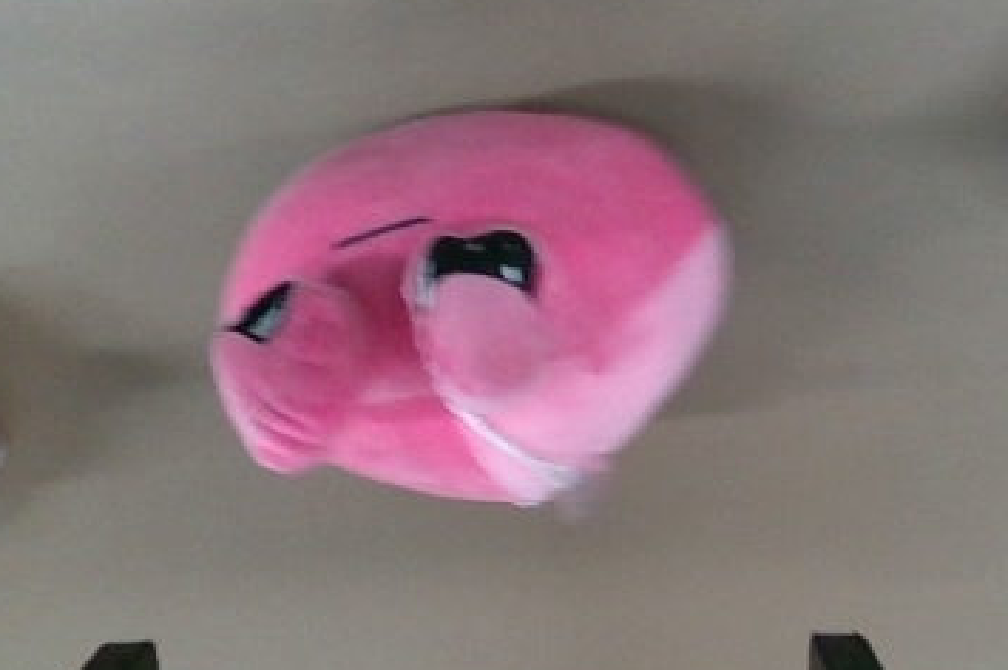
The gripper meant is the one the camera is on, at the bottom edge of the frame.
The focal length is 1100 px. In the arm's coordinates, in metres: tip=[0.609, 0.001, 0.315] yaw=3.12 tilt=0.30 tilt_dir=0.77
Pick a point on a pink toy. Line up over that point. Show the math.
Pink toy: pixel (461, 308)
Going straight down, the gripper lands at: (668, 211)
Error right in the picture ≈ -0.046 m
Error up in the picture ≈ 0.000 m
Picture right, in the arm's axes = (cos(yaw), sin(yaw)) = (cos(3.12), sin(3.12)) = (-1.000, 0.022)
Picture up, in the arm's axes = (-sin(yaw), cos(yaw)) = (-0.022, -1.000)
Move = error right × picture right + error up × picture up = -0.046 × (-1.000, 0.022) + 0.000 × (-0.022, -1.000) = (0.046, -0.001) m
Goal = tip + move = (0.609, 0.001) + (0.046, -0.001) = (0.655, 0.000) m
Length of the move = √(0.046² + (-0.001)²) = 0.046 m
Lined up before the move (within 0.02 m)? 0.046 ≥ 0.02, so no
